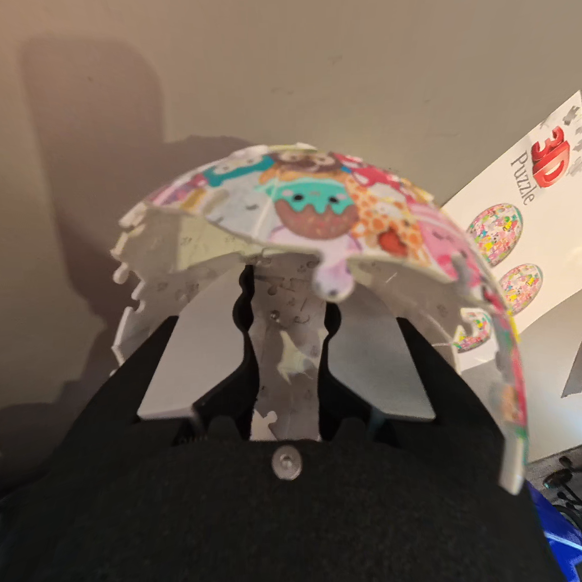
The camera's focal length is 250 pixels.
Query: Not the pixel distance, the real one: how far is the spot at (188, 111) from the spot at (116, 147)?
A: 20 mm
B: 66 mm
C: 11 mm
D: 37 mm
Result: D: 37 mm
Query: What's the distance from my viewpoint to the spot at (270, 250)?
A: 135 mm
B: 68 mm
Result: A: 135 mm
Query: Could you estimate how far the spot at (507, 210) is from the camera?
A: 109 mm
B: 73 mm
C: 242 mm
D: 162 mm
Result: D: 162 mm
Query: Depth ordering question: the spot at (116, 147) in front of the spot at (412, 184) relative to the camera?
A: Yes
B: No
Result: A: Yes
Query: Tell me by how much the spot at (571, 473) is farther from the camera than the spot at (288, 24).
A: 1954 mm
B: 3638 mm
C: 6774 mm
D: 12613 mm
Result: A: 1954 mm
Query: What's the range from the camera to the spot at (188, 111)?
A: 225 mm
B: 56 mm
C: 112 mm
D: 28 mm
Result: C: 112 mm
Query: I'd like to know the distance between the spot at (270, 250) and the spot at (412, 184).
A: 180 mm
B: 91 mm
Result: B: 91 mm
